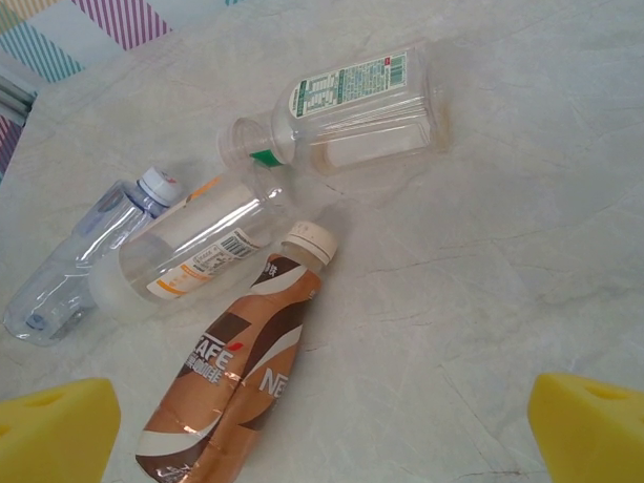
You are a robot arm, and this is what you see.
Measured from the camera, point [61, 228] is 0.446 m away.
As the crow flies, the green-labelled bottle @ [347, 114] to the pale blue bottle @ [75, 272] is 0.253 m.
Taking depth into account, the brown-sleeved plastic coffee bottle @ [236, 377] and the orange-labelled bottle @ [194, 256] are 0.091 m apart.
Relative to the camera, the green-labelled bottle @ [347, 114] sits at a depth of 0.245 m.
